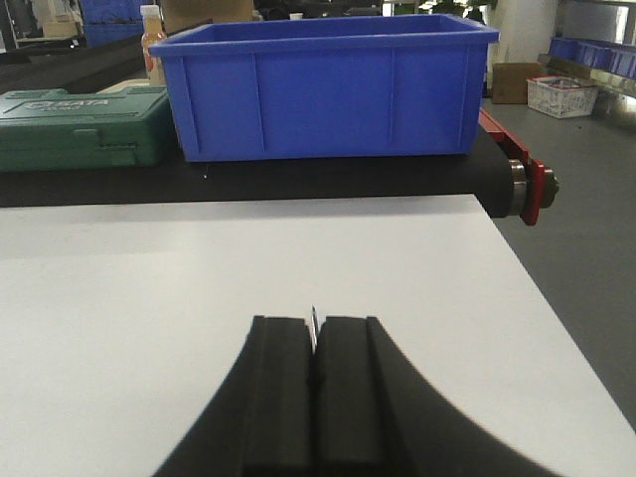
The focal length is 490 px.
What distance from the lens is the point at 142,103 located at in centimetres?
81.5

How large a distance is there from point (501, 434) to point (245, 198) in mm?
486

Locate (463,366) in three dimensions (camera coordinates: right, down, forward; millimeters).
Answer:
(118, 118, 400)

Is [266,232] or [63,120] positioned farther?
[63,120]

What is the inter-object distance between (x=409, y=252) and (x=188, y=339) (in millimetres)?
266

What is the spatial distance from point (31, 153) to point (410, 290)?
60.7 centimetres

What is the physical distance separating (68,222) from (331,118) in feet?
1.303

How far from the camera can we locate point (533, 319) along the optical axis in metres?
0.450

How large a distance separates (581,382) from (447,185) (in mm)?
379

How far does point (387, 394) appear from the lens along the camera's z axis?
8.5cm

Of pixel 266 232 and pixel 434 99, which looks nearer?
pixel 266 232

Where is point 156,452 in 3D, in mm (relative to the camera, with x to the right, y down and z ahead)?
(-110, 159, 338)

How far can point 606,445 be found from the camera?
0.326 meters

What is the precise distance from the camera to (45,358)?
43.1 centimetres

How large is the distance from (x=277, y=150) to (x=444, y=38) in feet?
0.920

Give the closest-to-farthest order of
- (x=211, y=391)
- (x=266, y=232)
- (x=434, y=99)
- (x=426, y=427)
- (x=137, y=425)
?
1. (x=426, y=427)
2. (x=137, y=425)
3. (x=211, y=391)
4. (x=266, y=232)
5. (x=434, y=99)

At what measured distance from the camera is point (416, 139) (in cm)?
72.9

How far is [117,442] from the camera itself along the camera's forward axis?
347mm

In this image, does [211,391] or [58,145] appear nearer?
[211,391]

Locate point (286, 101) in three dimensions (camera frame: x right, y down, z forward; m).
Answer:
(-0.044, -0.171, 0.711)

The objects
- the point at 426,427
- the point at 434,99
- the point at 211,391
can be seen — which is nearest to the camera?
the point at 426,427

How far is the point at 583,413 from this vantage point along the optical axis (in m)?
0.352

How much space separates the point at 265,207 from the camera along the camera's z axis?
27.60 inches
